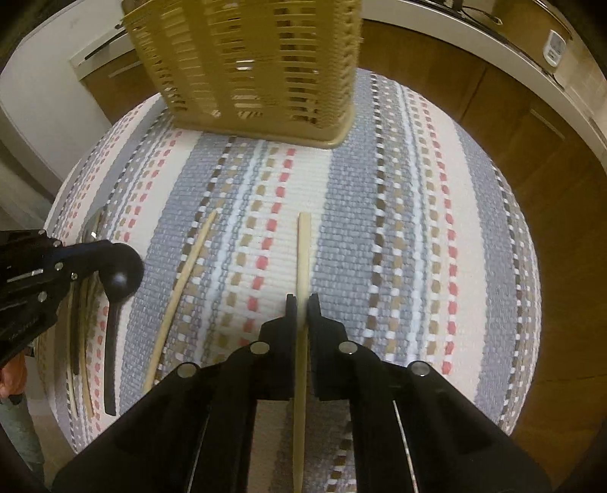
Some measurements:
**i need the depth for the basket at (247, 57)
Use millimeters.**
109 millimeters

**is the camera less than 75 millimeters away from the chopstick at (304, 243)**
no

**From where this photo was taken, how far away is the black spoon at (118, 281) in millimeters?**
124 millimeters

**From this vantage point, how far off is the surface at (391, 358) in millimeters?**
116 millimeters

